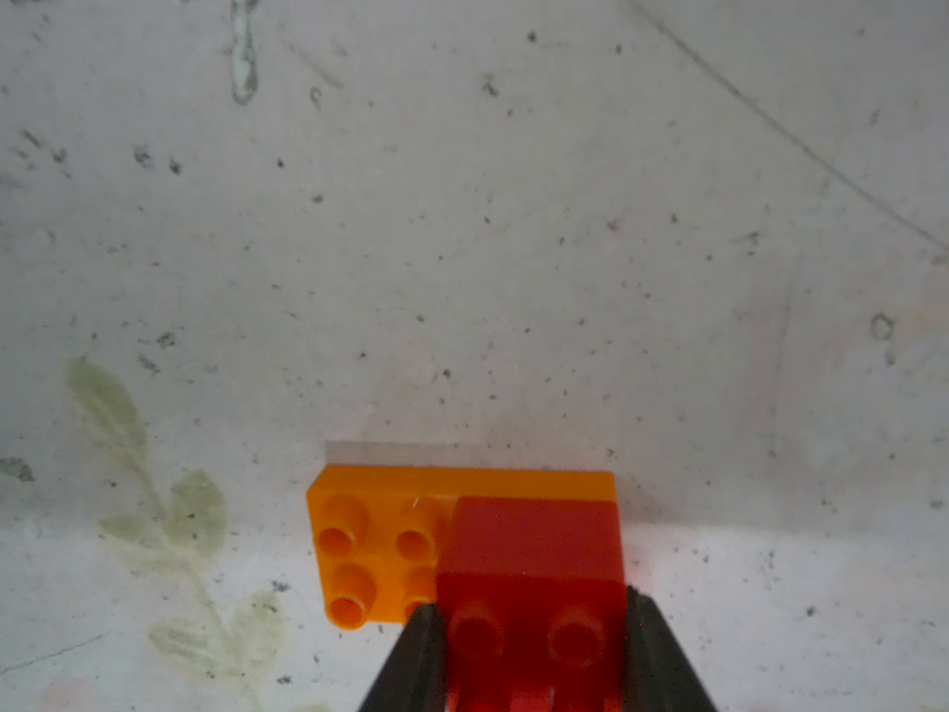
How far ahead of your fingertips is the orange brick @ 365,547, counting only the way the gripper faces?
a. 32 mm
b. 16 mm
b
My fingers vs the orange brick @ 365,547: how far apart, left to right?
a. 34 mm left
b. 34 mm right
a
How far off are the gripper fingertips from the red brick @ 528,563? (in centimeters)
1.5 cm
